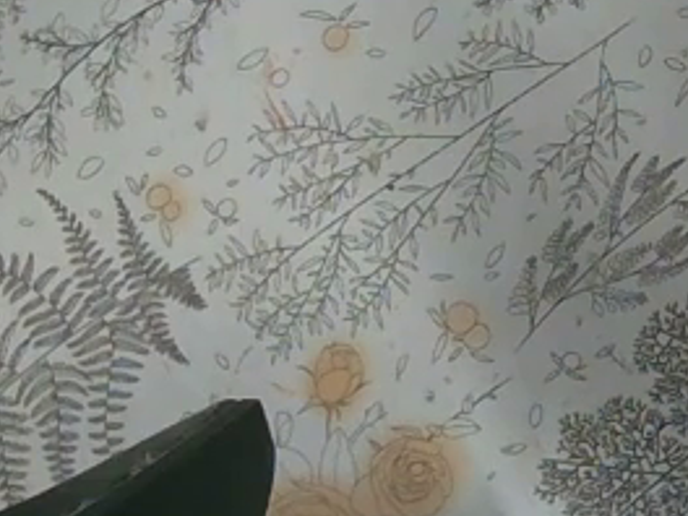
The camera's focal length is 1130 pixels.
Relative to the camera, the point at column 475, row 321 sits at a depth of 34.7cm.
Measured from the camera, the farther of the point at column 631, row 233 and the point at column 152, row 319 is the point at column 152, row 319.
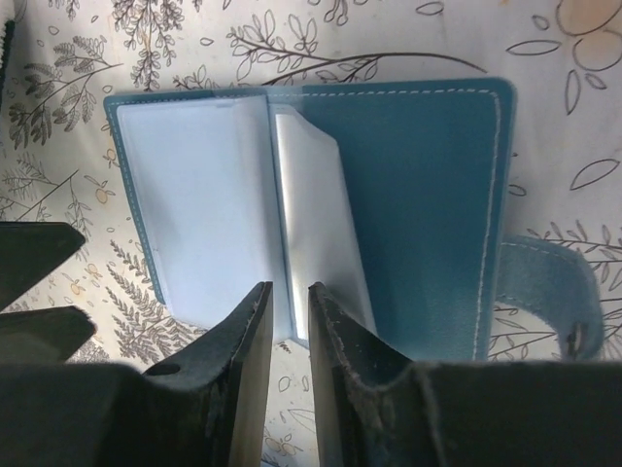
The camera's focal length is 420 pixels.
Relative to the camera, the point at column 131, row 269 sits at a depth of 22.4cm.
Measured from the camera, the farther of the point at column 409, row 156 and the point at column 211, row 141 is the point at column 211, row 141.
